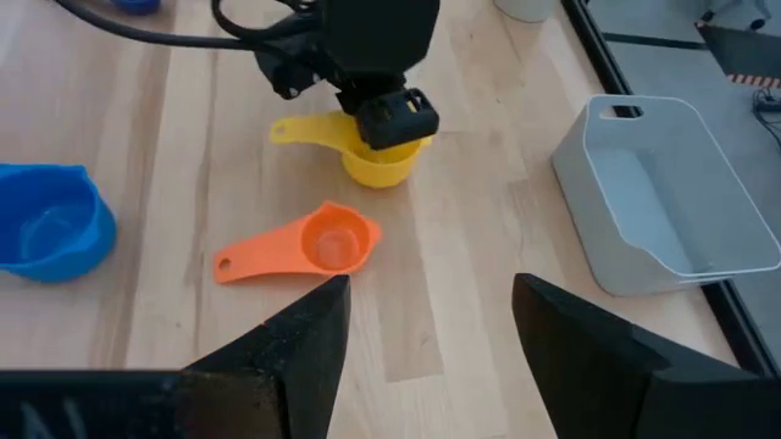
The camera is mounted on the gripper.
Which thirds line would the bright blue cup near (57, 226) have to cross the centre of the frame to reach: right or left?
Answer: Right
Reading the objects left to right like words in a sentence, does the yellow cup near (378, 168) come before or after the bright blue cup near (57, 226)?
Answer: After
